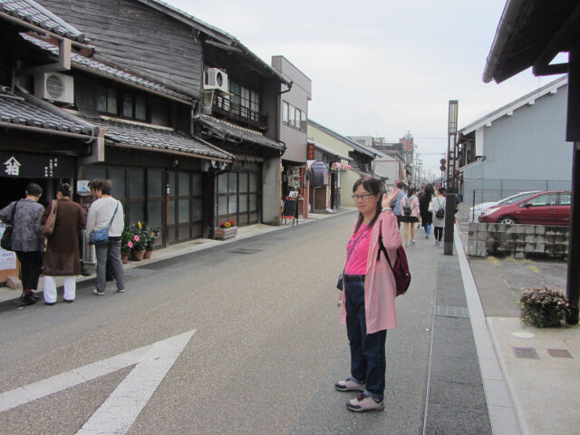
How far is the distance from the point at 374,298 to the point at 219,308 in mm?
3742

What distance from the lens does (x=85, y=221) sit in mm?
7723

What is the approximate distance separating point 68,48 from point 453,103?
32.7ft

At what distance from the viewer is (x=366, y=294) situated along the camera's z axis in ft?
11.5

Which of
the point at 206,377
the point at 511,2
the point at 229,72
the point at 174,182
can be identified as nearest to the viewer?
the point at 511,2

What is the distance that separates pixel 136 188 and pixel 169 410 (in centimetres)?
913

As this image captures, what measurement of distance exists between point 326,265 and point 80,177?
577 cm

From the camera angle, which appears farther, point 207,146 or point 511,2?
point 207,146

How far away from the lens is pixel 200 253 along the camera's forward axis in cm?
1233

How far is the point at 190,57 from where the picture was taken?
14867 mm

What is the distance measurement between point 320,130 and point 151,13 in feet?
96.2

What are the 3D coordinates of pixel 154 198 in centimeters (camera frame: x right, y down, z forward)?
(-384, -53, 1259)

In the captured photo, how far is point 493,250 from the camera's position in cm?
1146

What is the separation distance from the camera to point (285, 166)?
25.0 meters

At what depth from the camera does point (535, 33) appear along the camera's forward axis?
4.76 meters

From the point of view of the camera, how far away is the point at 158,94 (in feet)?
40.8

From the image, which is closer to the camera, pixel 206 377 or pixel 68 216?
pixel 206 377

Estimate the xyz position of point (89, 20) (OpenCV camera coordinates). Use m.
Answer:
(-5.68, -5.58, 12.57)

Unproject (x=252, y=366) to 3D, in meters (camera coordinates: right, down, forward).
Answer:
(-0.38, 1.52, 4.53)

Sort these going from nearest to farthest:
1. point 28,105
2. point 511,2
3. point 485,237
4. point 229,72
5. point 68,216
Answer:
point 511,2 → point 68,216 → point 28,105 → point 485,237 → point 229,72

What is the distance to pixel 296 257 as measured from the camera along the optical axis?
1155 centimetres

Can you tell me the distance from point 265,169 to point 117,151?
10.6 m

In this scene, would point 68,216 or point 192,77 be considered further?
point 192,77
